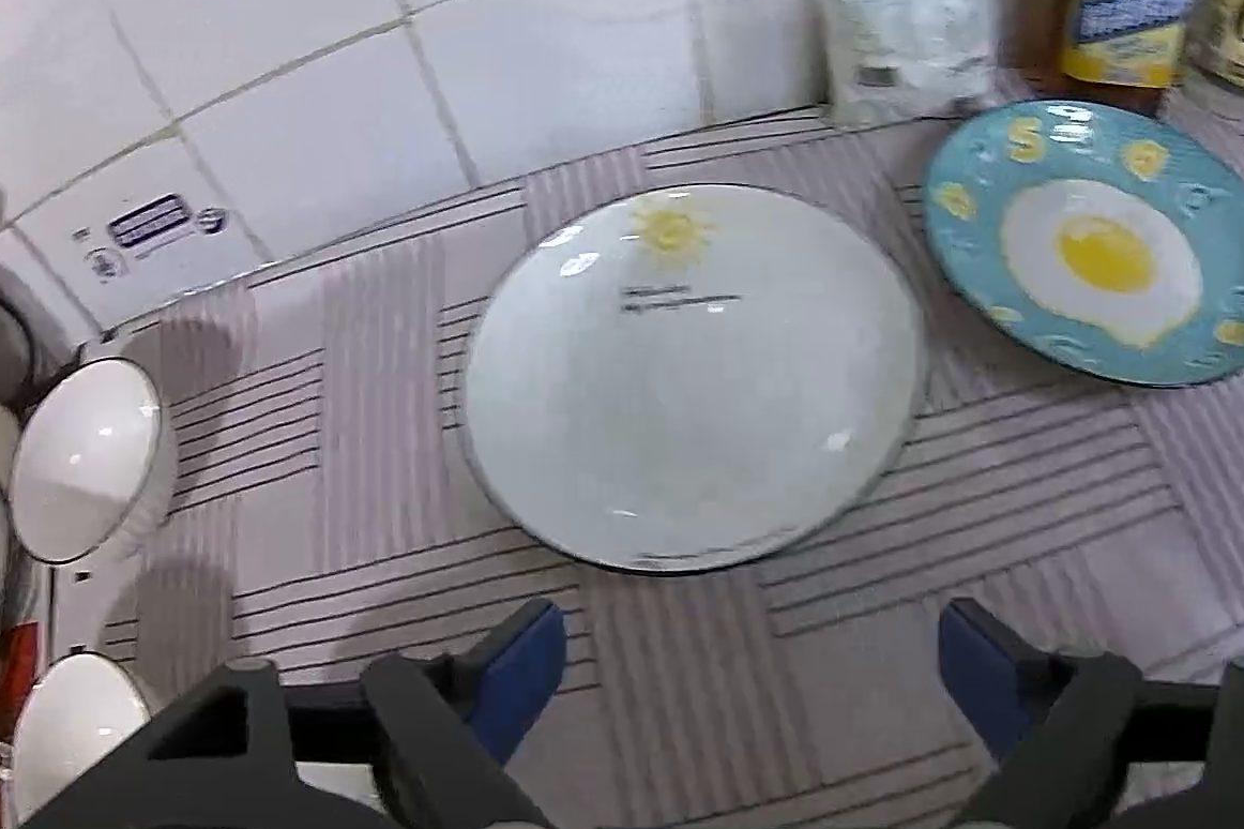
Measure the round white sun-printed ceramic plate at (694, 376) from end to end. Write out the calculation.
Physical size ≈ 18.8 cm
Opposite edges: (461, 414), (925, 342)
Size in the image = √((925 − 461)² + (414 − 342)²) = 470 px
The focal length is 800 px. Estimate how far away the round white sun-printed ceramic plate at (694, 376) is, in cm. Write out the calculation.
Depth = focal length × physical size / size in the image = 800 × 18.8 / 470 = 32.0 cm
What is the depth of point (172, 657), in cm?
30.3
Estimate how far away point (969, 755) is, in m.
0.261
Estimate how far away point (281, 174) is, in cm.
39.0
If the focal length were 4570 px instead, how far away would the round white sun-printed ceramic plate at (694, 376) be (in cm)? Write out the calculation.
Depth = focal length × physical size / size in the image = 4570 × 18.8 / 470 = 182.8 cm
